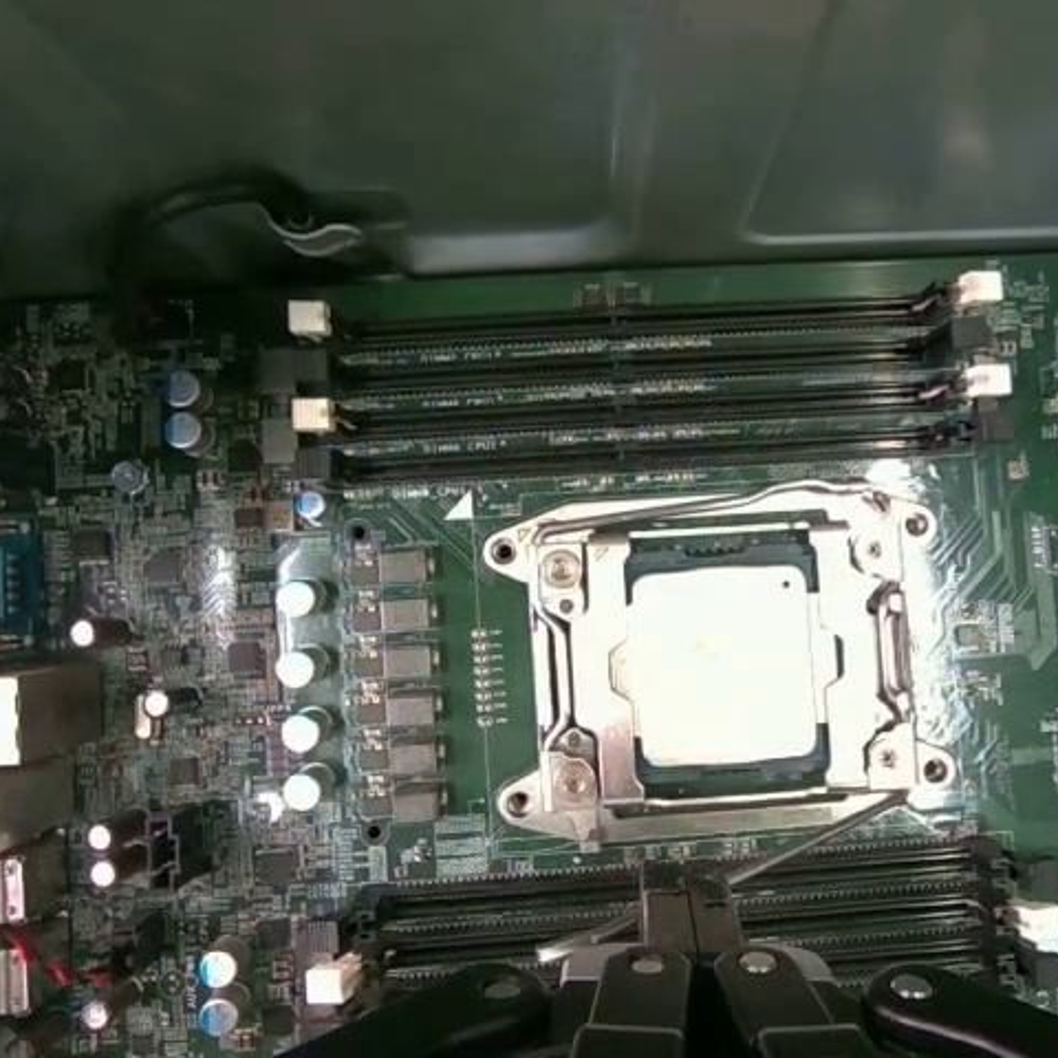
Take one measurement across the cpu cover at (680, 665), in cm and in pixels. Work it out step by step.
Actual span ≈ 8.4 cm
Edge pixels: (534, 679), (914, 645)
Apparent span = √((914 − 534)² + (679 − 645)²) = 382 px
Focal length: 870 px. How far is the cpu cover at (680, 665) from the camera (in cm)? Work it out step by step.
Depth = focal length × actual span ÷ apparent span = 870 × 8.4 ÷ 382 = 19.1 cm
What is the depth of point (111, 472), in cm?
19.3
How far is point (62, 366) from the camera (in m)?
0.193
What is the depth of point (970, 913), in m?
0.192
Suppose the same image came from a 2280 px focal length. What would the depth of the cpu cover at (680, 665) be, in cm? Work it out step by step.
Depth = focal length × actual span ÷ apparent span = 2280 × 8.4 ÷ 382 = 50.1 cm
